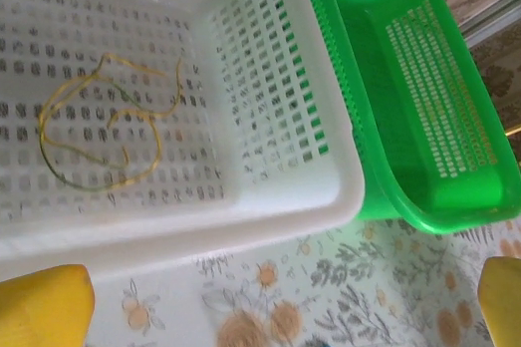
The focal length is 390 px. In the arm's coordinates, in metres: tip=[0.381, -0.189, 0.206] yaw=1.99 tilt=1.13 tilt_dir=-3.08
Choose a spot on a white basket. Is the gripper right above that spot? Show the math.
White basket: at (255, 220)
Spot straight below the gripper: (91, 340)
Error right in the image: about 0.042 m
Error up in the image: about 0.048 m
Image right, in the arm's axes = (cos(yaw), sin(yaw)) = (cos(1.99), sin(1.99)) = (-0.407, 0.913)
Image up, in the arm's axes = (-sin(yaw), cos(yaw)) = (-0.913, -0.407)
Move = error right * image right + error up * image up = 0.042 * (-0.407, 0.913) + 0.048 * (-0.913, -0.407) = (-0.061, 0.019) m
New position = tip + move = (0.381, -0.189) + (-0.061, 0.019) = (0.320, -0.170) m
Distance to move = sqrt((-0.061)^2 + 0.019^2) = 0.064 m
Lined up (within 0.02 m)? 0.064 >= 0.02, so no
